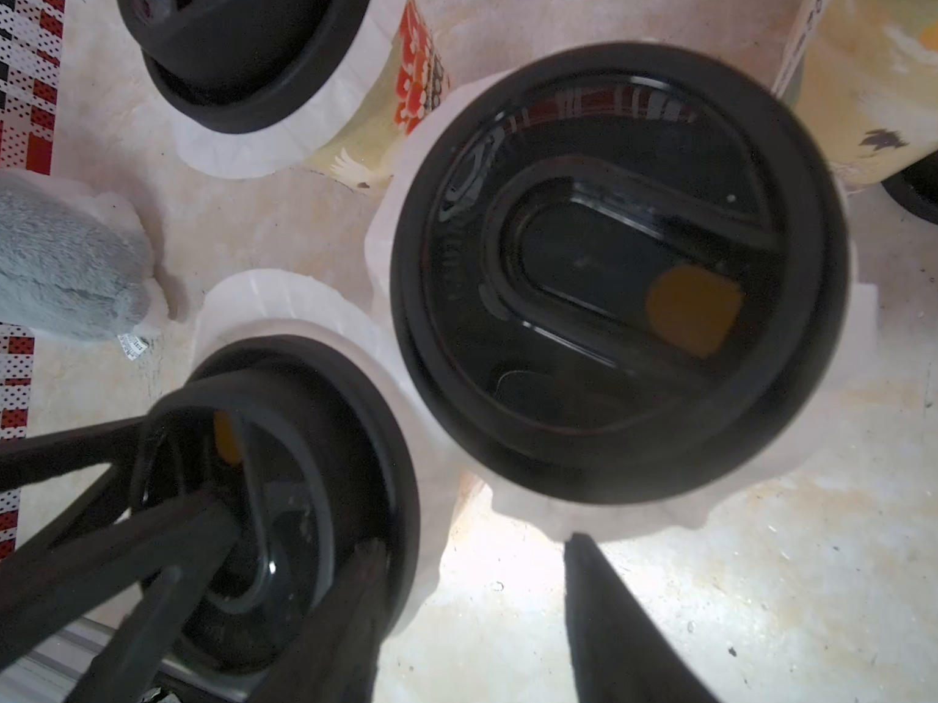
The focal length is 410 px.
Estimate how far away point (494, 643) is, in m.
0.266
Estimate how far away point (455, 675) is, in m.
0.273
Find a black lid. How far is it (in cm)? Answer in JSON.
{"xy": [619, 275], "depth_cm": 7.7}
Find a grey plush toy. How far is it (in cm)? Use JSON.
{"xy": [16, 247], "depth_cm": 30.5}
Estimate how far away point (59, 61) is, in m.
0.504
